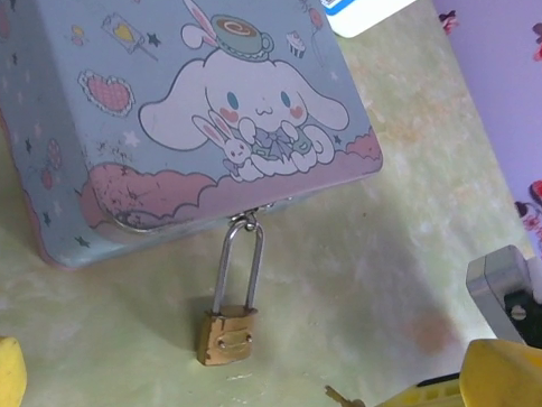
Seen from the camera, the blue cartoon tin at (215,74) lies at a depth of 0.184 m.
Seen from the camera, the padlock at (227,336) lies at a depth of 0.215 m.
Seen from the camera, point (252,168) lies at a depth of 0.181 m.
Seen from the camera, point (423,77) lies at a depth of 0.534 m.
Seen from the camera, point (58,248) lies at a depth of 0.169 m.
